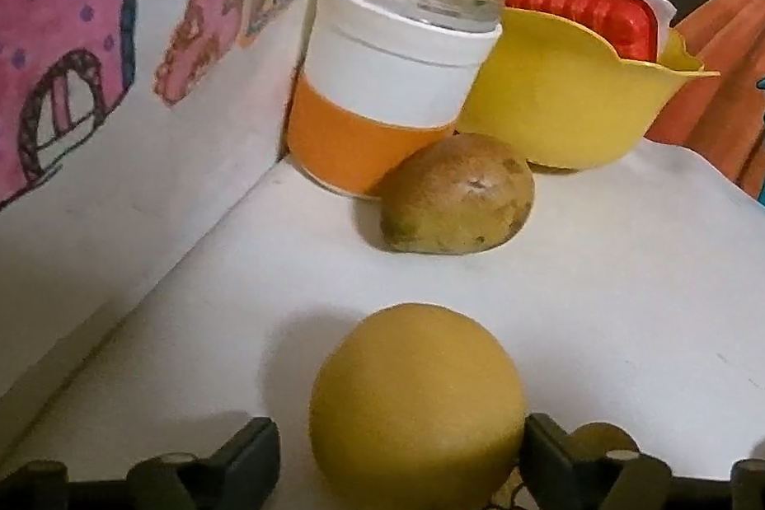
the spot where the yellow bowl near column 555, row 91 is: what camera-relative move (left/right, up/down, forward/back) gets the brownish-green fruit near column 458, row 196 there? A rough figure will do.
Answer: Right by 0.06 m / up by 0.07 m / forward by 0.06 m.
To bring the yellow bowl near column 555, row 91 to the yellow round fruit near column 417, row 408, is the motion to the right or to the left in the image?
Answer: Left.
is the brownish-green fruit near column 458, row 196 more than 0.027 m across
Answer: Yes.
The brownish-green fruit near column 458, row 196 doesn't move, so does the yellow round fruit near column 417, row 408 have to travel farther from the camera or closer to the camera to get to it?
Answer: Farther.
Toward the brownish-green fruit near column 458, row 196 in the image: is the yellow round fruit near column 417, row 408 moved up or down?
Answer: Up.
